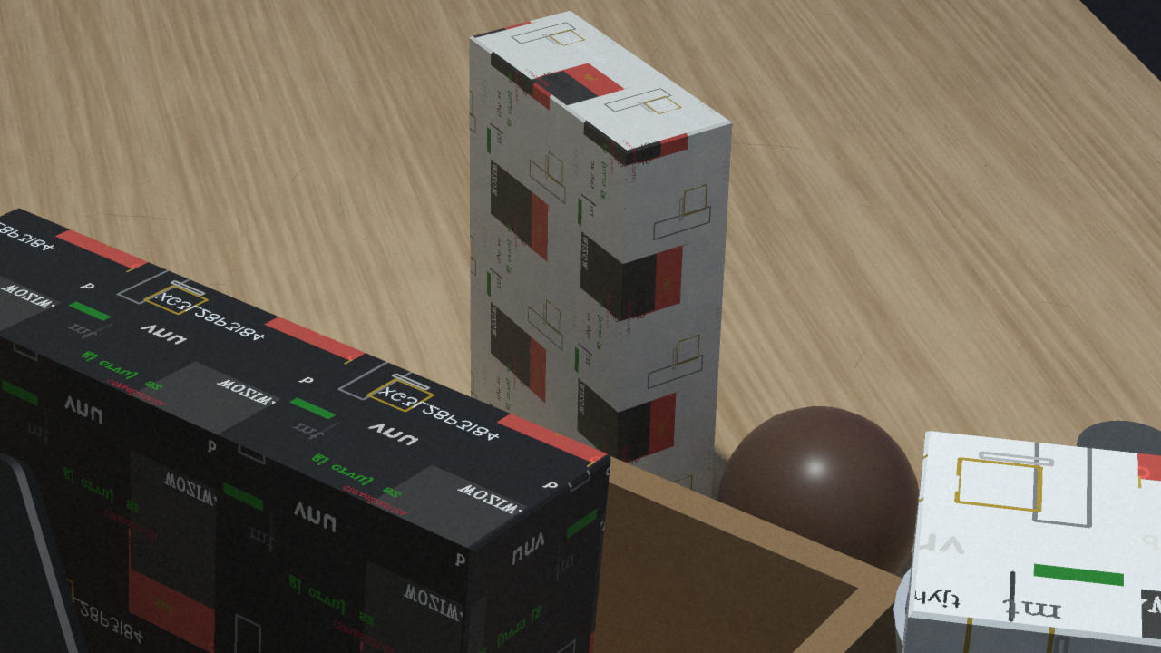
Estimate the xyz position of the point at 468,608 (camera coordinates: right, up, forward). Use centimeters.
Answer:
(-2.6, -6.5, 60.5)

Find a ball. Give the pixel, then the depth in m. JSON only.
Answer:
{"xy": [828, 483], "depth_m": 0.832}

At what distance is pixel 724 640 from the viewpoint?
0.803 m

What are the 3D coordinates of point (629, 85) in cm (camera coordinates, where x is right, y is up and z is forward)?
(1.5, 7.6, 83.5)

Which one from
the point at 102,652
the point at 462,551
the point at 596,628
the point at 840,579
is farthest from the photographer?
the point at 596,628

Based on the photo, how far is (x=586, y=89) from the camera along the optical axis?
0.832 m

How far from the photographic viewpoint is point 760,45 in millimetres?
1229

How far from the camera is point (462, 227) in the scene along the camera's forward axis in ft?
3.548

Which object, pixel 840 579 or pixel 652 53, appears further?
pixel 652 53

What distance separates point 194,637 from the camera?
0.666 metres

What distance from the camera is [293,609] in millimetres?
640

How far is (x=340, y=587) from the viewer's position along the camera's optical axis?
24.71 inches

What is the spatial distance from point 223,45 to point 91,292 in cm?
53.9

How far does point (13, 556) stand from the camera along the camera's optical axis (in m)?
0.649

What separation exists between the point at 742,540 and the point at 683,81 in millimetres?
452

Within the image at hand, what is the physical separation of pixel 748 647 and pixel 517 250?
16.2 centimetres

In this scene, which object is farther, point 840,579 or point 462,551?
point 840,579

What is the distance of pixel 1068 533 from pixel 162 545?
279mm
